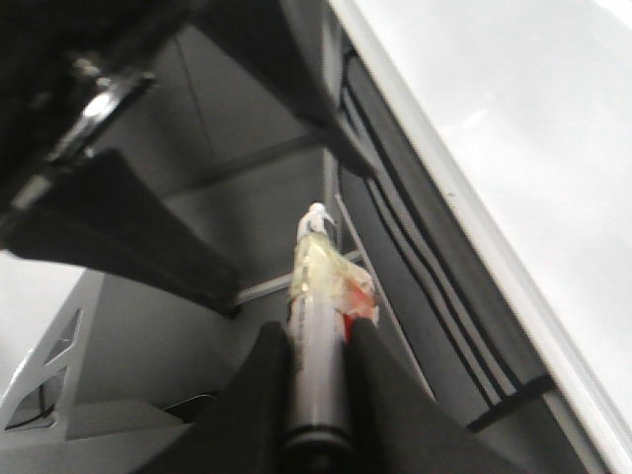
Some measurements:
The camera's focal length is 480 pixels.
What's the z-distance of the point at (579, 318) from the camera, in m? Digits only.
0.257
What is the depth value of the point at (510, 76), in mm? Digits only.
294
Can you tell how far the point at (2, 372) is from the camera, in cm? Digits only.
40.0
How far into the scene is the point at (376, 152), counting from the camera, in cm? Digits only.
53.6
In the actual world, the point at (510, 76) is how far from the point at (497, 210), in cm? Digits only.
8.1
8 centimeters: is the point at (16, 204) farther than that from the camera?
yep
